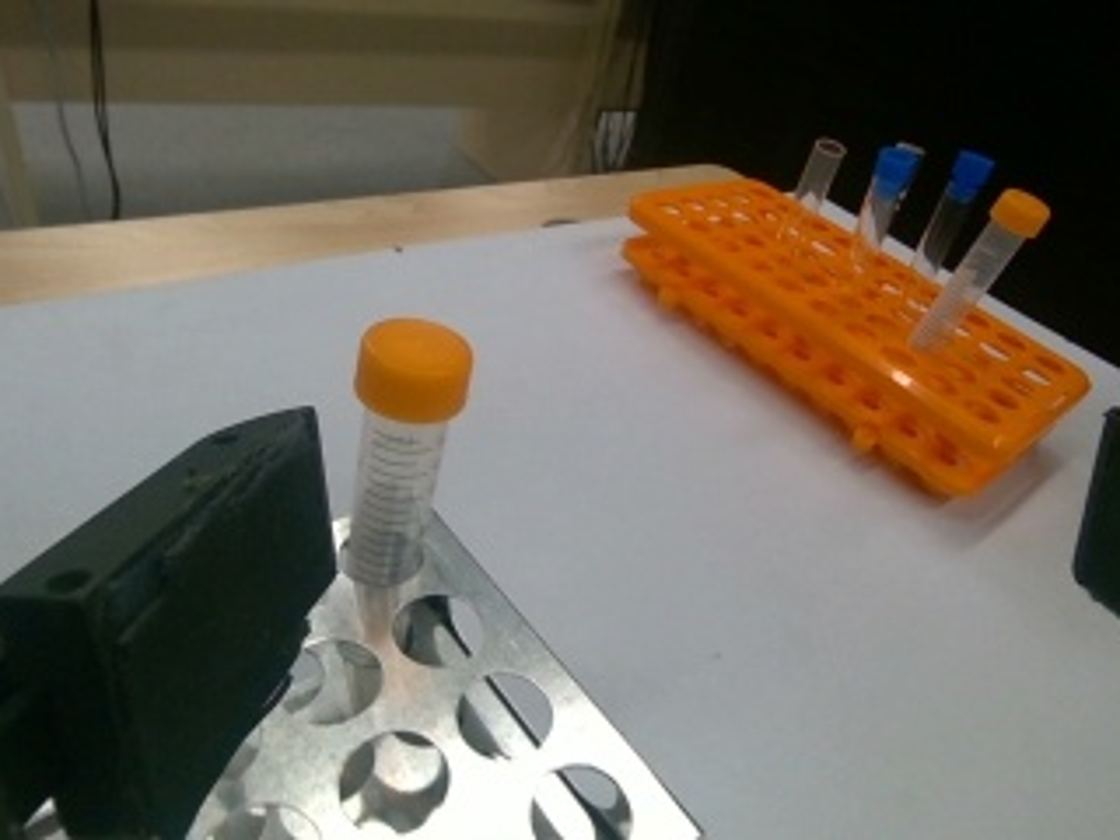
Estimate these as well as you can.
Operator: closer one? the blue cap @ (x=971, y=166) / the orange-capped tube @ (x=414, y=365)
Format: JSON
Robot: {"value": "orange-capped tube"}
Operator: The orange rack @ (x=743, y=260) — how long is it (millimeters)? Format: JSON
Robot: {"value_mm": 238}
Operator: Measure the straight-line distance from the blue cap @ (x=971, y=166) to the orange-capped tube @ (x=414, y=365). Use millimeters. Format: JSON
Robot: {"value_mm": 318}
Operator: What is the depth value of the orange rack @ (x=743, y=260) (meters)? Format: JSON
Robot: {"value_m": 0.405}
